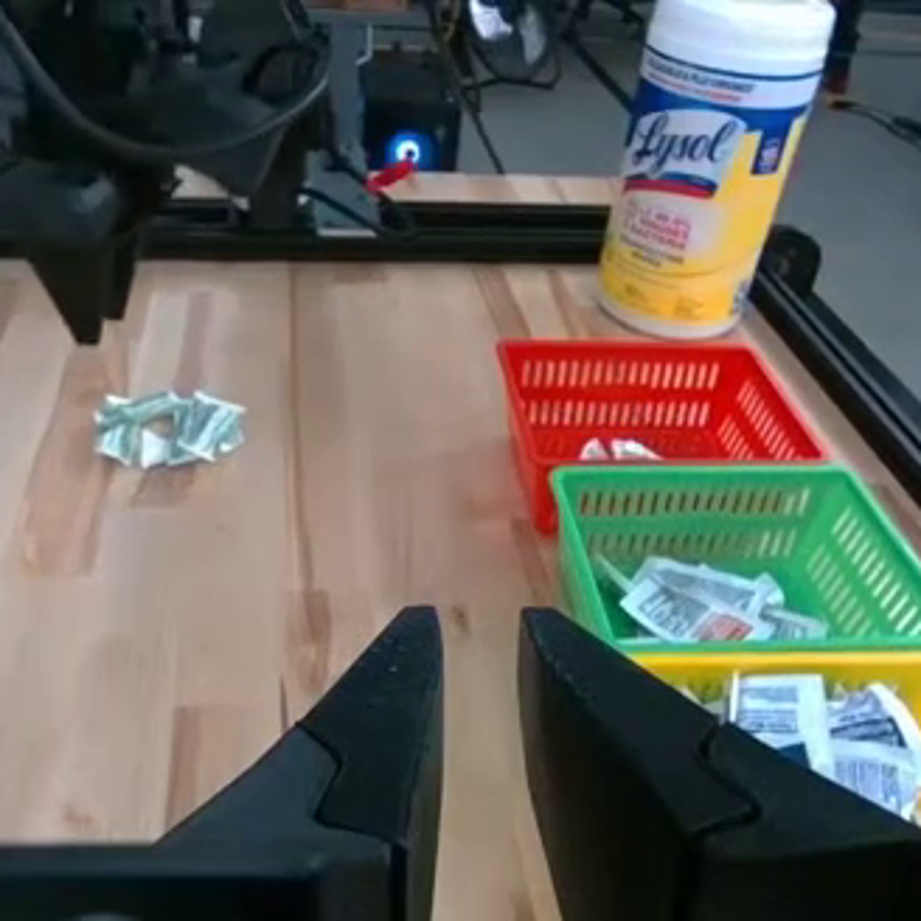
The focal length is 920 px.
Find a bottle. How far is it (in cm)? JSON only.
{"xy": [734, 51], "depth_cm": 52.7}
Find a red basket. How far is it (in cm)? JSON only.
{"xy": [689, 397], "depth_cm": 54.4}
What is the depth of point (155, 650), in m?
0.402
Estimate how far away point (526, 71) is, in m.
3.590
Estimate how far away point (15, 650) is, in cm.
39.4
